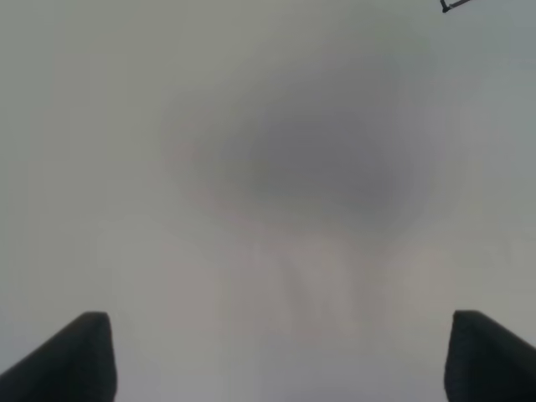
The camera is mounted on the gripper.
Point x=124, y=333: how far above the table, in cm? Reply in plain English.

Its height is 0.0 cm.

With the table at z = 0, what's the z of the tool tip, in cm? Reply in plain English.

I'd estimate 24.1 cm.

